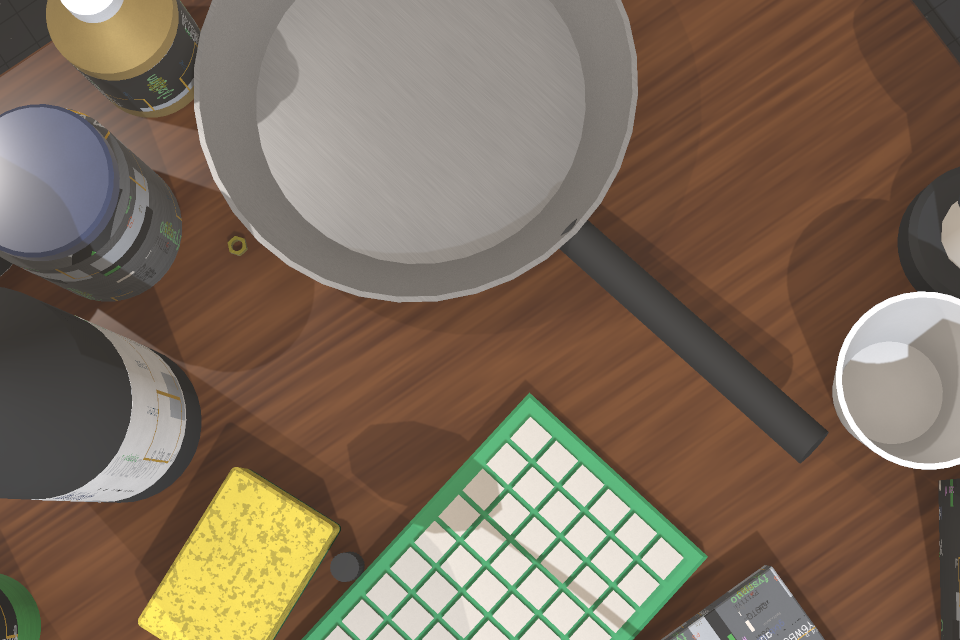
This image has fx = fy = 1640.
How far does the cup near (904, 380) lie from the point of view of this shot? In centimeters, please.
89.1 centimetres.
How far does the point at (42, 424) lie from the point of view of this shot? In centimeters, please.
65.8 centimetres.
How far does the pan near (445, 155) lie from the point of view of this shot? In centimeters, please.
91.6 centimetres.
